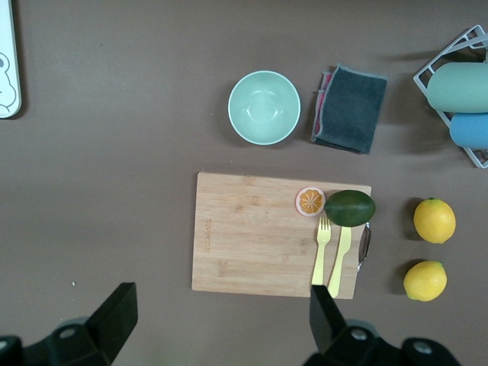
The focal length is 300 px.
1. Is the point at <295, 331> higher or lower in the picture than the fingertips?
Lower.
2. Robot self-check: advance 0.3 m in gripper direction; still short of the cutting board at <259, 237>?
Yes.
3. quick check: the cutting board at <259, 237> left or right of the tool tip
Right.
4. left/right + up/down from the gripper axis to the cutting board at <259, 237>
Right: 0.041 m, down: 0.090 m.
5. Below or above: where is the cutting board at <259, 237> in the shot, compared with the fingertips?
Above.
